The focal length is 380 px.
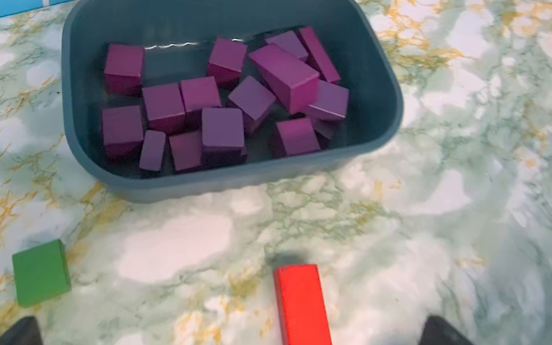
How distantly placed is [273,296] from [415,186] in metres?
0.156

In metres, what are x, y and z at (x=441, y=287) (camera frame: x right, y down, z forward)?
(0.123, 0.079, 0.330)

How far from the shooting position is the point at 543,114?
437 millimetres

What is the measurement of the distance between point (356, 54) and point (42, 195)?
10.89 inches

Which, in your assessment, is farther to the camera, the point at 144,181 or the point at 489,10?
the point at 489,10

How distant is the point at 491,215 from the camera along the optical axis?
1.211 ft

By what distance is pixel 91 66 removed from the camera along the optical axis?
0.286m

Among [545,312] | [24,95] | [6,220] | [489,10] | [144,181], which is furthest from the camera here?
[489,10]

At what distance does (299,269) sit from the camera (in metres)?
0.287

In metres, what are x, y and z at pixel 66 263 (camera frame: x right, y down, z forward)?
(-0.143, 0.058, 0.255)

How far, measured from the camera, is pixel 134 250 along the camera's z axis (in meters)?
0.273

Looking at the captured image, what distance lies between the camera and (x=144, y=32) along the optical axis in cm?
31.3

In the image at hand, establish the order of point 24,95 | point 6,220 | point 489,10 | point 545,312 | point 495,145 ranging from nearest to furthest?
point 6,220 < point 24,95 < point 545,312 < point 495,145 < point 489,10

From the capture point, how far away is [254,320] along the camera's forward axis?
11.05 inches

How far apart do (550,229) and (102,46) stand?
1.349ft

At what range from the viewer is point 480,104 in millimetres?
419

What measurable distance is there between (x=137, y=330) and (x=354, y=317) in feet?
0.499

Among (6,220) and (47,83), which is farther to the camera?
(47,83)

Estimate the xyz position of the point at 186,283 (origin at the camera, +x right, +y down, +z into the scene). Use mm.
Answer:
(-64, 72, 276)

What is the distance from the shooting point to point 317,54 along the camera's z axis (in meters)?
0.345

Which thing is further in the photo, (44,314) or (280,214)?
(280,214)

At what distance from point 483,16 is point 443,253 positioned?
29.4cm

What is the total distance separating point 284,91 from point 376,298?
159 mm
